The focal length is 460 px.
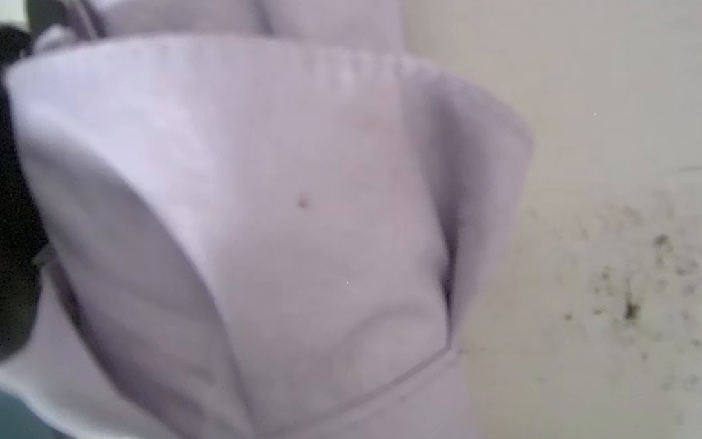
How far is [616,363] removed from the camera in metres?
0.084

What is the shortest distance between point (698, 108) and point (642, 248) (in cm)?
2.2

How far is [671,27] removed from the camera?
0.077 m

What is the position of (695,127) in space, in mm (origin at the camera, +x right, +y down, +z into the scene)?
(54, -13, 77)

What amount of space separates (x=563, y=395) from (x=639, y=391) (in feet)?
0.040

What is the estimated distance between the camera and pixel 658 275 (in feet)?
0.265

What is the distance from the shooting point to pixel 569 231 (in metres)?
0.085

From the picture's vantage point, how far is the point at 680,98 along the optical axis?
0.077 metres

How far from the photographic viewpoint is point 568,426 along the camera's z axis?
0.089 m

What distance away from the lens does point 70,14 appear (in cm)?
6.7

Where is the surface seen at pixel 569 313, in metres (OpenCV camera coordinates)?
(0.039, 0.016, 0.086)

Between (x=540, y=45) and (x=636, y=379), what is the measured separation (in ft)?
0.186

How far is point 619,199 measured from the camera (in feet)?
0.268

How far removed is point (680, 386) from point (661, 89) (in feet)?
0.152

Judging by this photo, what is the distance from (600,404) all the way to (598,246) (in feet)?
0.089

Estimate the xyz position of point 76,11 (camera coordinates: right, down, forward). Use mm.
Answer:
(-41, -29, 67)

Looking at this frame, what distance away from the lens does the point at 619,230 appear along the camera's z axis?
8.2 centimetres
